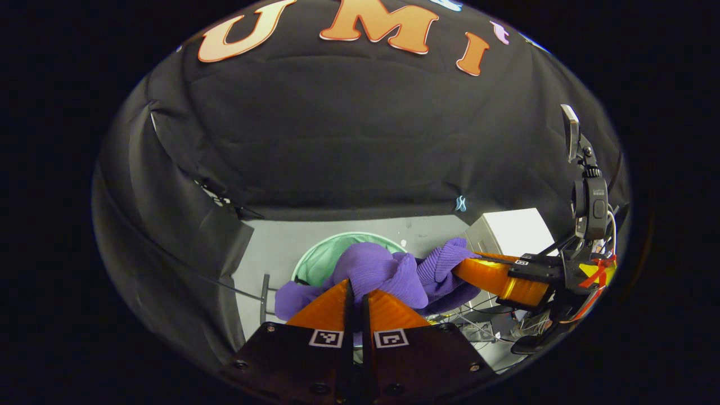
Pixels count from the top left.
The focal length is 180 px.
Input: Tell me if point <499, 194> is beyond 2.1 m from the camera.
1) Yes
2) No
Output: 2) No
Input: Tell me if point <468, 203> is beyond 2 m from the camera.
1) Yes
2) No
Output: 2) No
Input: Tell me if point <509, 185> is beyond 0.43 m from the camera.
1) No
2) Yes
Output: 2) Yes
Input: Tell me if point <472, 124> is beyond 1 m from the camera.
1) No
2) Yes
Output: 1) No
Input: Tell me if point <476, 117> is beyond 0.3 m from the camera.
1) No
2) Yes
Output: 2) Yes
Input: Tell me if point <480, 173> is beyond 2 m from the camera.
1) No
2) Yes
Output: 1) No
